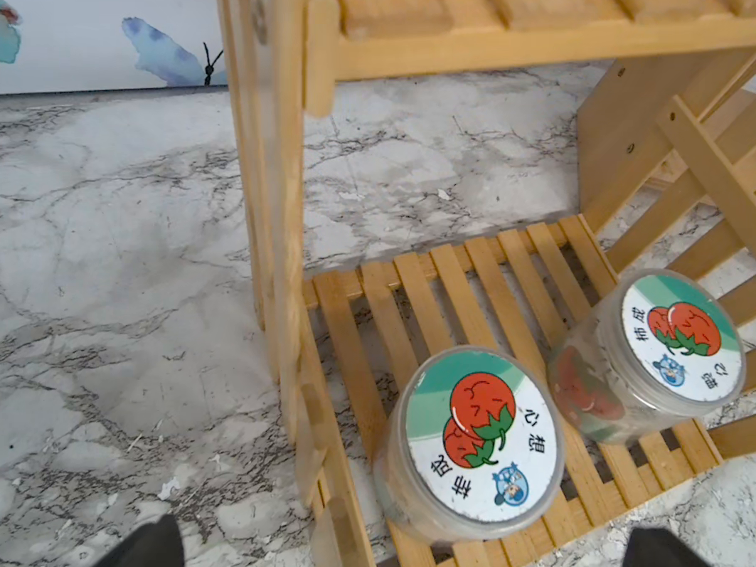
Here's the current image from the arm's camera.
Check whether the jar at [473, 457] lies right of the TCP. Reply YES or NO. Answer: YES.
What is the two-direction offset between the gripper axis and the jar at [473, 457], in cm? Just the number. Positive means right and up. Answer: (3.3, -8.1)
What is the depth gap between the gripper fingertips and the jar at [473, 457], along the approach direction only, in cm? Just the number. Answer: 9.9
